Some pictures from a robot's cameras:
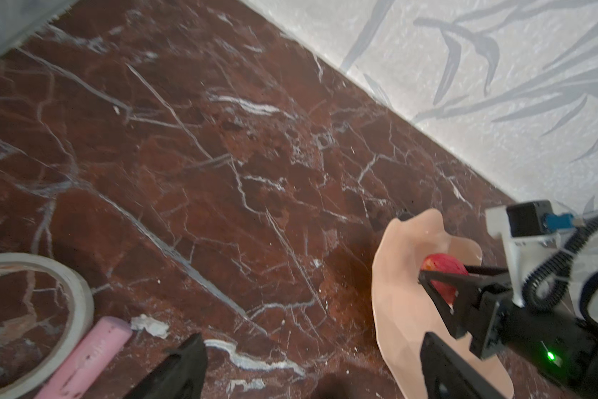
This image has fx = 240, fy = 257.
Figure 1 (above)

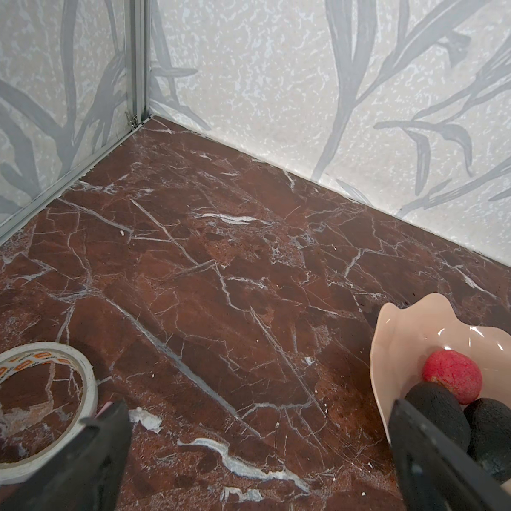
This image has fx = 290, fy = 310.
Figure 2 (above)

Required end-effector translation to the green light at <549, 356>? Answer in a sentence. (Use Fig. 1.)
Seen from the gripper's frame, the fingertips reach the green light at <549, 356> by moving 20.1 centimetres right, 10.6 centimetres down and 6.5 centimetres forward.
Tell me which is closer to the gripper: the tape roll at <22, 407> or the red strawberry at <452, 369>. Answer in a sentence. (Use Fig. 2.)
Between the red strawberry at <452, 369> and the tape roll at <22, 407>, the end-of-arm tool is nearest to the tape roll.
